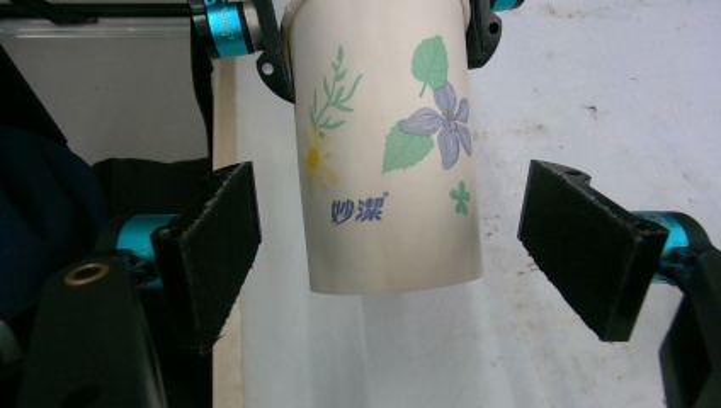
What's nearer the camera in this picture, the point at (541, 48) or the point at (291, 135)?
a: the point at (291, 135)
b: the point at (541, 48)
Answer:
a
Which has the larger depth value, the point at (114, 128) or the point at (553, 130)?
a: the point at (114, 128)
b: the point at (553, 130)
Answer:
a
How far apart are the point at (291, 135) and the point at (266, 313) in real space, point to point?
a: 30 millimetres
b: 60 millimetres
c: 231 millimetres
d: 117 millimetres
Answer:
d
Nearer to camera: the point at (286, 209), or the point at (266, 313)?
a: the point at (266, 313)
b: the point at (286, 209)
Answer:
a
How far does the point at (402, 226) lie from the point of view of this shot?
a: 46 millimetres
b: 23 millimetres
c: 92 millimetres
d: 184 millimetres
Answer:
c
Please estimate how far the point at (286, 209) lies from the point at (402, 226).
a: 95 millimetres
b: 138 millimetres
Answer:
b
